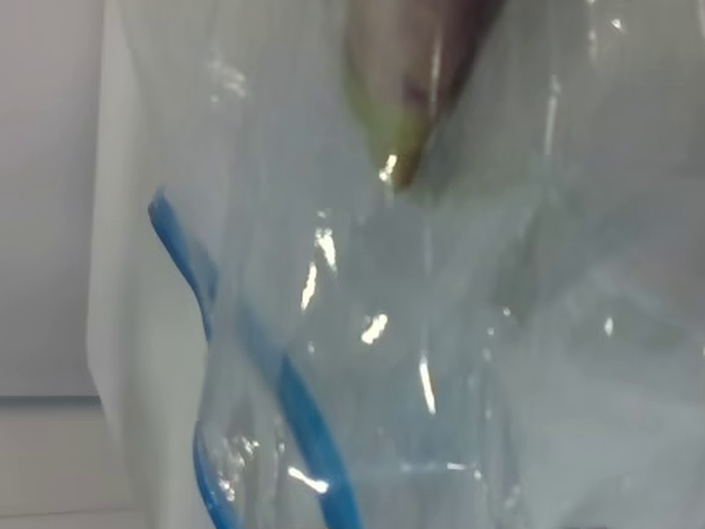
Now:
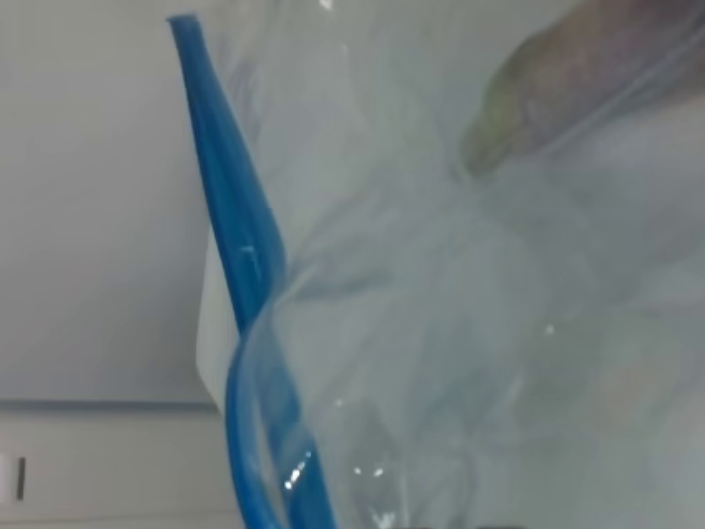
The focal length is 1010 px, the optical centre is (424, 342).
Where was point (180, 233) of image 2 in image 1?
[65, 218]
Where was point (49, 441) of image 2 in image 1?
out of view
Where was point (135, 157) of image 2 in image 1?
[9, 138]
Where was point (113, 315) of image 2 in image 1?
out of view
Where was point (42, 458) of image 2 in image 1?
out of view
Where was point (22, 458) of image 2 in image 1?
out of view
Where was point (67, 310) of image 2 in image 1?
out of view
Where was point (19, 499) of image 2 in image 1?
out of view
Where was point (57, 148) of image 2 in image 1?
out of view
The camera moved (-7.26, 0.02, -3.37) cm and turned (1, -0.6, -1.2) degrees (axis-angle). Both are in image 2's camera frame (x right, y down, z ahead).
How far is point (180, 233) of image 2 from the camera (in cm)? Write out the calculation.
In image 1: (65, 218)
Lens distortion: small
Corrected for the turn = (65, 218) rotated by (-1, 0.6, 1.2) degrees = (80, 229)
Disparity in x = 80 - 180 = -100 px
Pixels from centre = 80 - 424 = -344 px
Depth = (focal length * move right - pixels from centre * move ahead) / disparity = (1010 * (-7.26) - (-344) * (-3.37)) / (-100) = (-7332.6 - 1159.28) / (-100) = -8491.88 / (-100) = 84.9 cm
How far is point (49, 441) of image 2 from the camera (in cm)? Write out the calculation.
In image 1: out of view, so can't triangulate
Depth by eye: about 137.3 cm
